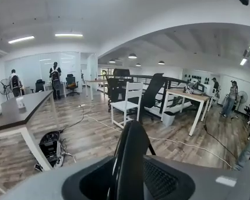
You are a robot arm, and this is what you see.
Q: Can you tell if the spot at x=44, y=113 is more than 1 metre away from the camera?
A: Yes
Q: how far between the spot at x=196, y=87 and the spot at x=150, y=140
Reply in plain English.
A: That's roughly 1.37 metres.
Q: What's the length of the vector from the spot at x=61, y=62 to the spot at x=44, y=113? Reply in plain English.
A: My estimate is 3.44 metres.
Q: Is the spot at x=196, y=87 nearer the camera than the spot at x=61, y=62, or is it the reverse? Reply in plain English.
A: That's the spot at x=196, y=87.
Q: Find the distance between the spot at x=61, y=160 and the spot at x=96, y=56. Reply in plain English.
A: Approximately 5.63 metres.
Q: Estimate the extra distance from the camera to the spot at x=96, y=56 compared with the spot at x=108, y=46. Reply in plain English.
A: It's 1.01 metres farther away.
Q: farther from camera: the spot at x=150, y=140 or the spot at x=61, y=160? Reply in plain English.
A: The spot at x=150, y=140 lies farther out.
